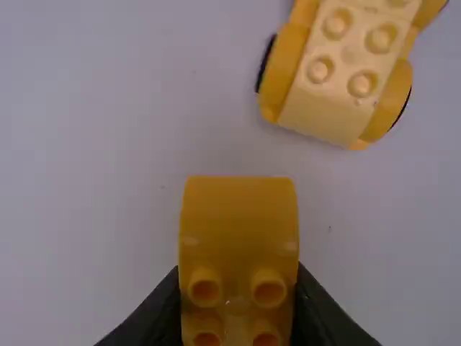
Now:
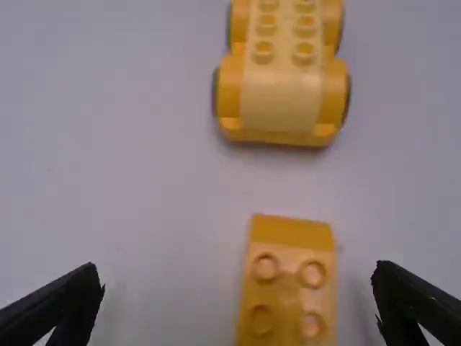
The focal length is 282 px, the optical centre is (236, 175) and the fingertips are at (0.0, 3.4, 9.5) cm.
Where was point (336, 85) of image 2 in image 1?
[392, 103]
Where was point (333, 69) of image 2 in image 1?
[396, 81]
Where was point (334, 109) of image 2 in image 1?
[379, 129]
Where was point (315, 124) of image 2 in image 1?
[354, 139]
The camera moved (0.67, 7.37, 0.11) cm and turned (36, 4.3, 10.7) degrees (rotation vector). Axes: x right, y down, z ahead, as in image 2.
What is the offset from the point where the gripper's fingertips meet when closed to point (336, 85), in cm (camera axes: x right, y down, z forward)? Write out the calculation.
In image 1: (392, 103)
Lens distortion: small
Without the rotation = (392, 103) rotated by (-36, -4.3, -10.7) degrees = (368, 259)
Shift in y = 259 - 85 = 174 px
Pixels from centre = 259 - 175 = 84 px
Depth = (focal length * move down - pixels from centre * move ahead) / shift = (282 * 7.37 - 84 * 0.11) / 174 = (2078.34 - 9.24) / 174 = 2069.1 / 174 = 11.9 cm
Right of the camera = (x - centre x) * depth / focal length = (336 - 236) * 11.9 / 282 = 4.2 cm
Down from the camera = (y - centre y) * depth / focal length = (85 - 175) * 11.9 / 282 = -3.8 cm
Offset = (right, down, depth) - fingertips = (4.2, -3.8, 11.9) - (0.0, 3.4, 9.5) = (4.2, -7.2, 2.4) cm
Is that point where the fingertips would close? no
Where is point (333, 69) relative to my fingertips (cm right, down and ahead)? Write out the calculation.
In image 1: (396, 81)
Lens distortion: small
Without the rotation = (396, 81) rotated by (-36, -4.3, -10.7) degrees = (362, 238)
Shift in y = 238 - 69 = 169 px
Pixels from centre = 238 - 175 = 63 px
Depth = (focal length * move down - pixels from centre * move ahead) / shift = (282 * 7.37 - 63 * 0.11) / 169 = (2078.34 - 6.93) / 169 = 2071.41 / 169 = 12.3 cm
Right of the camera = (x - centre x) * depth / focal length = (333 - 236) * 12.3 / 282 = 4.2 cm
Down from the camera = (y - centre y) * depth / focal length = (69 - 175) * 12.3 / 282 = -4.6 cm
Offset = (right, down, depth) - fingertips = (4.2, -4.6, 12.3) - (0.0, 3.4, 9.5) = (4.2, -8.0, 2.8) cm
Is that point where the fingertips would close? no
